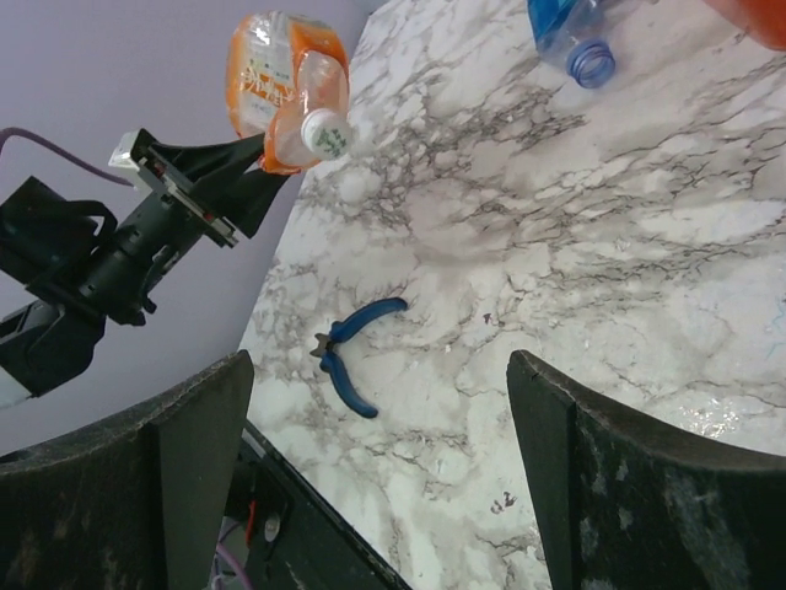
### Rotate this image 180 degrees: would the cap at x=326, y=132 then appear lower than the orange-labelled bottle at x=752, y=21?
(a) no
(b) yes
(a) no

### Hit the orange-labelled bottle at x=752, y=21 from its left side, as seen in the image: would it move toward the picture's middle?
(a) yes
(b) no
(b) no

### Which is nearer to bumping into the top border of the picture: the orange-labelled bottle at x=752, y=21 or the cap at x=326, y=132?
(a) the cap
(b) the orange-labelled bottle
(b) the orange-labelled bottle

